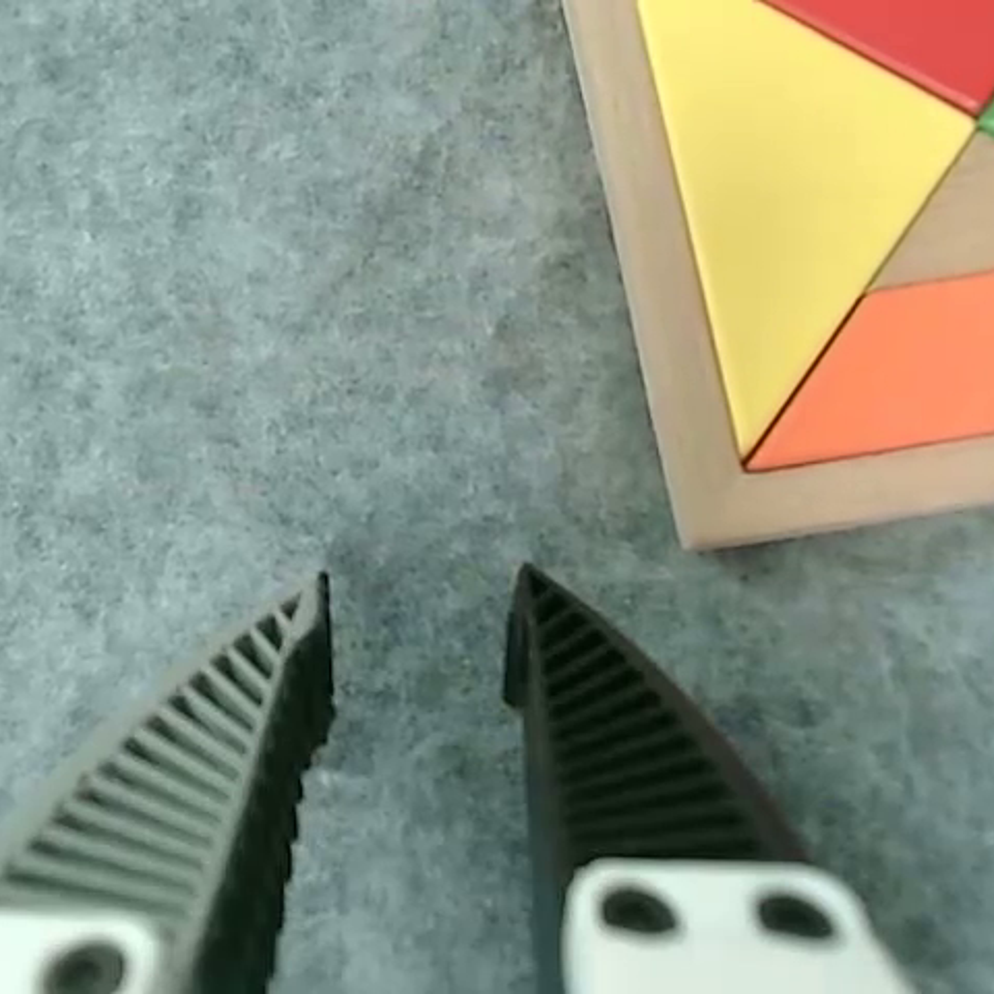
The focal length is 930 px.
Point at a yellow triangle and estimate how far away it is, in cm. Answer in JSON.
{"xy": [808, 154], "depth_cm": 15.4}
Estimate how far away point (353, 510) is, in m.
0.158
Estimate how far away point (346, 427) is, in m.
0.161
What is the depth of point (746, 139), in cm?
15.5
